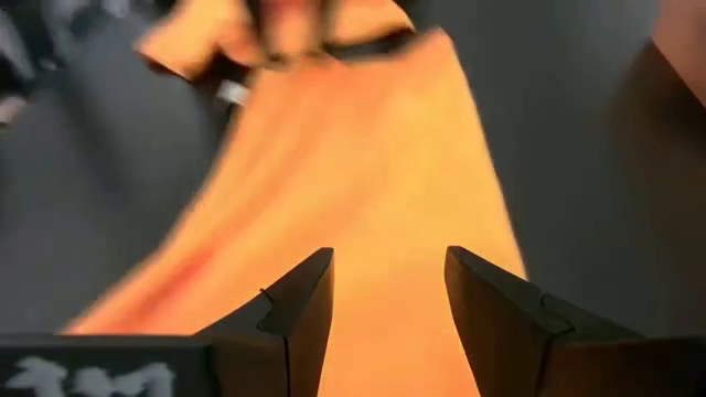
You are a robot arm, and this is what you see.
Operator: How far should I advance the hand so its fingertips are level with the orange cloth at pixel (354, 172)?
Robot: Along the gripper's pointing direction, the orange cloth at pixel (354, 172) lies ahead of the fingertips by 11.3 centimetres.
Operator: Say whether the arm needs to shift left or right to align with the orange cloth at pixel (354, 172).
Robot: Relative to the gripper, the orange cloth at pixel (354, 172) is on the left.
